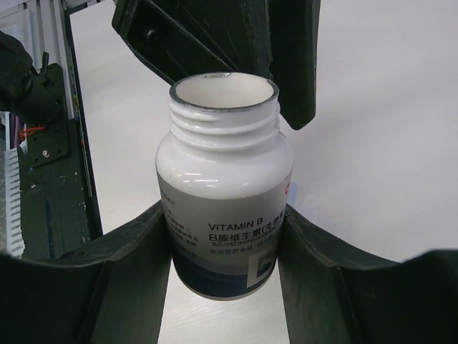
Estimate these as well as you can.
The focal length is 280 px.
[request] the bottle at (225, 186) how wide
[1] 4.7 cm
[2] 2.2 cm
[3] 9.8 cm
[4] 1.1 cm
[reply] 1
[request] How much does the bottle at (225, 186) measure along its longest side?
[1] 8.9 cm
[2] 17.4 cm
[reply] 1
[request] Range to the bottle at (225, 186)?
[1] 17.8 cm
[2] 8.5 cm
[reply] 2
